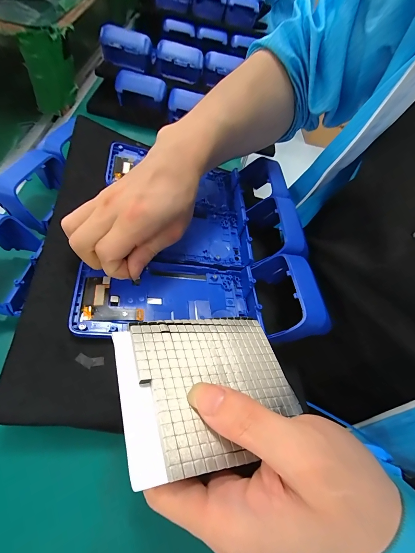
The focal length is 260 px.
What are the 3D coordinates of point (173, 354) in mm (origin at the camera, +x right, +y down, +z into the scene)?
(-21, 48, 153)

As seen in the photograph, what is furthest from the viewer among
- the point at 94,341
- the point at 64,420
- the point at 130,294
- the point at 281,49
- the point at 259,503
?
the point at 281,49

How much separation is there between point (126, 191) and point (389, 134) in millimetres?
207

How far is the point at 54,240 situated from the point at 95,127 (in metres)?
0.179

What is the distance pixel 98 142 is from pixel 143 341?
0.295 meters

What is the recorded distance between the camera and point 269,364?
0.603 ft

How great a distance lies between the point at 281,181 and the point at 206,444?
0.302m

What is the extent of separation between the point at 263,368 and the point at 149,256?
0.136 metres

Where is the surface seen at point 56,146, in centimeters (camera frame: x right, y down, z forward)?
(-17.8, -14.8, 31.3)

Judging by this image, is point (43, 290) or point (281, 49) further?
point (281, 49)

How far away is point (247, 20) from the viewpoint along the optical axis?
77.5 cm

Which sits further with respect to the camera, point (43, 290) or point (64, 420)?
point (43, 290)

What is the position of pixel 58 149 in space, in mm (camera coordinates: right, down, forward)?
(-175, -145, 312)

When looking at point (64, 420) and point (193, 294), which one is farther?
point (193, 294)

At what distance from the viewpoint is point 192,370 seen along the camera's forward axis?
0.494ft

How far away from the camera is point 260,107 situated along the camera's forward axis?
29.7 centimetres

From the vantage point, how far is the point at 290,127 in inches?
13.97

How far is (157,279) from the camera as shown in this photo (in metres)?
0.257

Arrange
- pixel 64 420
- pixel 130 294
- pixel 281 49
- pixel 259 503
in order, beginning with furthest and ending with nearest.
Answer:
pixel 281 49
pixel 130 294
pixel 64 420
pixel 259 503

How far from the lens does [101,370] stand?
192mm

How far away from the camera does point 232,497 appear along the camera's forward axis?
4.20 inches

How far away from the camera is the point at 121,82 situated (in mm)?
452

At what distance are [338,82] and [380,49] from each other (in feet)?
0.135
